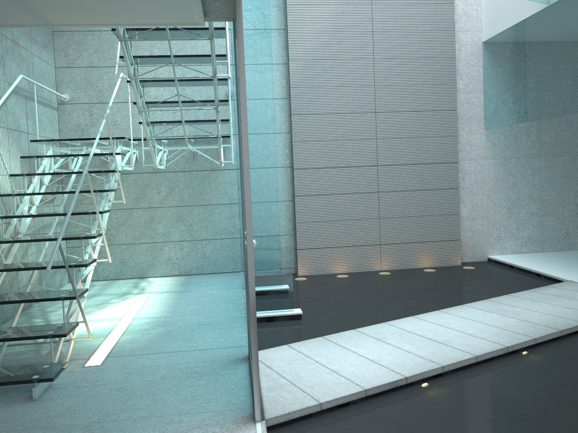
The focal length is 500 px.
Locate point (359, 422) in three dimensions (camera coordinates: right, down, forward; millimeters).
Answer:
(326, 1037, 2319)

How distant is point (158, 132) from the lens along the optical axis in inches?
226

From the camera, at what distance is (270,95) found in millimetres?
3986

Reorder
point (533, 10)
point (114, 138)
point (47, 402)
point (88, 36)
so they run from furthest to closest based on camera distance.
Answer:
point (88, 36)
point (533, 10)
point (114, 138)
point (47, 402)

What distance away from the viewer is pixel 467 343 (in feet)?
10.3

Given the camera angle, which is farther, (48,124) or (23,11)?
(48,124)

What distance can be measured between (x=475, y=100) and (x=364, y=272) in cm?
252

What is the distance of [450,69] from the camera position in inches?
233

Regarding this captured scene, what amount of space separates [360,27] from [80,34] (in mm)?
3157

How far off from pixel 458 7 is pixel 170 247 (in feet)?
14.8

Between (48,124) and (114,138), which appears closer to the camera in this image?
(114,138)

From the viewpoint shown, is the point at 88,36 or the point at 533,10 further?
the point at 88,36

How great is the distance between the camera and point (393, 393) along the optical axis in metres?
2.61

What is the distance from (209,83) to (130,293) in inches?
88.2

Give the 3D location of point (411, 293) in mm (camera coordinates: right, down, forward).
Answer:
(1164, 895, 4743)

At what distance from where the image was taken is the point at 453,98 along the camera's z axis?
5.94 metres

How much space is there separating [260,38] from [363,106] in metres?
2.16

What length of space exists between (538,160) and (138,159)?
16.0ft

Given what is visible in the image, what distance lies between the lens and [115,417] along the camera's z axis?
7.70 ft

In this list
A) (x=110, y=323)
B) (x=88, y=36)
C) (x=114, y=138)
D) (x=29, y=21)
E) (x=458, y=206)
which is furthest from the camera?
(x=458, y=206)

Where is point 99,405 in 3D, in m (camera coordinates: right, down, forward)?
(-0.94, 1.03, 2.48)

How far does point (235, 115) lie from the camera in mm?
4965

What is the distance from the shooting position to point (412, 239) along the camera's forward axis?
594 centimetres
